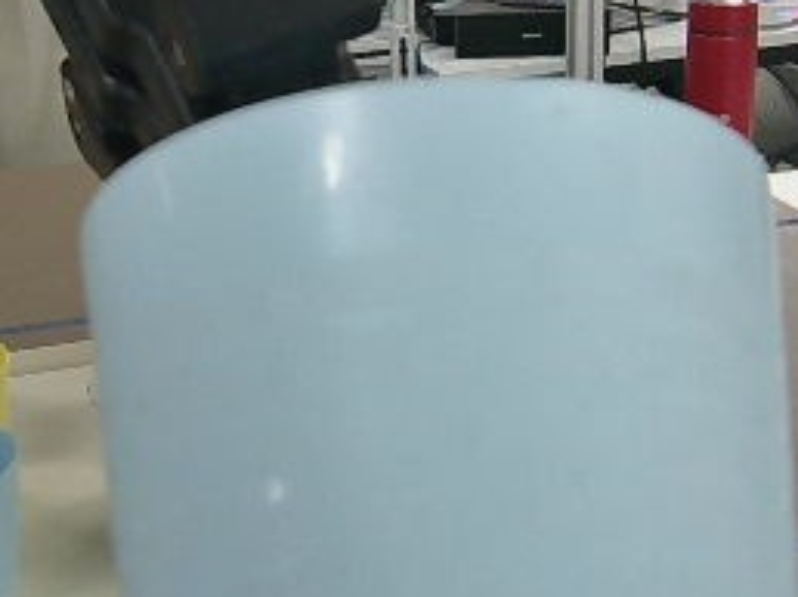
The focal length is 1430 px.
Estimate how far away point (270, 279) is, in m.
0.149
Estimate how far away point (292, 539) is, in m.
0.145
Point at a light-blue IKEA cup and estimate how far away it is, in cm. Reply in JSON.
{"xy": [443, 394], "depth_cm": 14.2}
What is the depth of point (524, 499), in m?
0.141
